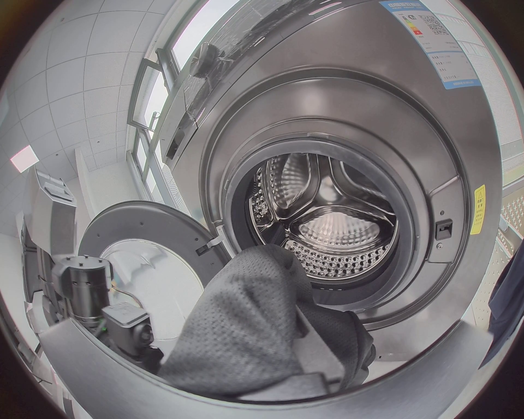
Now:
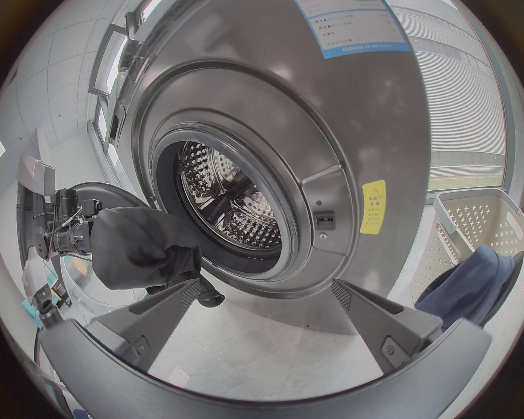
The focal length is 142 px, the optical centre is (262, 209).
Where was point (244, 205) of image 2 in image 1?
[299, 234]
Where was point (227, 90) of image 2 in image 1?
[362, 101]
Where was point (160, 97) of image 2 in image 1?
[257, 104]
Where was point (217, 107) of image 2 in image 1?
[346, 117]
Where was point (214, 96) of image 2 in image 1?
[345, 105]
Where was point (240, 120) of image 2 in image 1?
[374, 132]
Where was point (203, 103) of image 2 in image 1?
[327, 111]
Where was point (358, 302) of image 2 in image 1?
on the gripper
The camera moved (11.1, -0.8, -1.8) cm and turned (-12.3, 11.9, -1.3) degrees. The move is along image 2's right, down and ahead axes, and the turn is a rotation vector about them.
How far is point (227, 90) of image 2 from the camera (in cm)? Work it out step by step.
In image 1: (362, 101)
Lens distortion: too large to triangulate
Estimated depth ≈ 10.7 cm
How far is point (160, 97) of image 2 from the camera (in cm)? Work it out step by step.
In image 1: (257, 104)
Lens distortion: too large to triangulate
Estimated depth ≈ 13.6 cm
